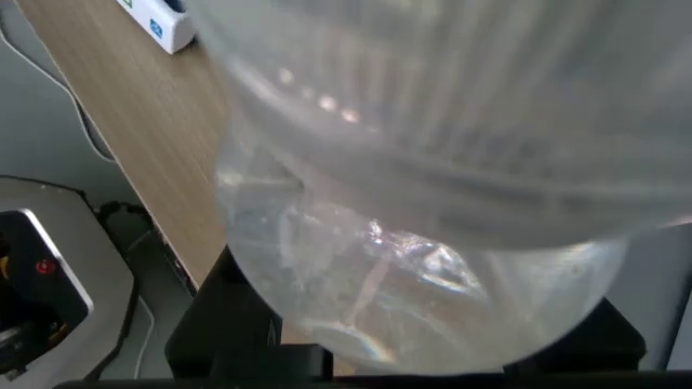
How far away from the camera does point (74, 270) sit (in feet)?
2.41

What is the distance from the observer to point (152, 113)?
39.0cm

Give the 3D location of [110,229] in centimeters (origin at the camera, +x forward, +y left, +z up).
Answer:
(92.4, 61.8, -9.9)

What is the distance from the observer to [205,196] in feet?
1.29

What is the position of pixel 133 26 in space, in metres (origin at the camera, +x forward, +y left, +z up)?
(0.405, 0.245, 0.193)

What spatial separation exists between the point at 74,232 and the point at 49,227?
0.05m

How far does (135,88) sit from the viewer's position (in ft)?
1.28

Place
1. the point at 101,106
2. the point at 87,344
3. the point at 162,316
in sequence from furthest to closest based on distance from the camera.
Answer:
1. the point at 162,316
2. the point at 87,344
3. the point at 101,106

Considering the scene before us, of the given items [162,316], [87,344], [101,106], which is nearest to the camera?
[101,106]

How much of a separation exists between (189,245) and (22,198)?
0.64m

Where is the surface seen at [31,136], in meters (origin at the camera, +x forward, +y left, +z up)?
(0.924, 0.829, 0.147)

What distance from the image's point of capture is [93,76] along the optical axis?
374mm

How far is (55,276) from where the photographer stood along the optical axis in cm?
73.3

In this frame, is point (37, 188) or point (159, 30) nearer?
point (159, 30)

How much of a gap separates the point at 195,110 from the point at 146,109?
0.05 meters

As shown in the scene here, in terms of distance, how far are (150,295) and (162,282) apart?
43mm

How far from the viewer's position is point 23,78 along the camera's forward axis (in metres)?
0.94

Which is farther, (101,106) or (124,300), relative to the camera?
(124,300)

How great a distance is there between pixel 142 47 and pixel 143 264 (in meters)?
0.72

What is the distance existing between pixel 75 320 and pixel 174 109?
24.09 inches

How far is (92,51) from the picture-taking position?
380 mm

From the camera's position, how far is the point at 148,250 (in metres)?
0.95

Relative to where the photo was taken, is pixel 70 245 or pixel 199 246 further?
pixel 70 245
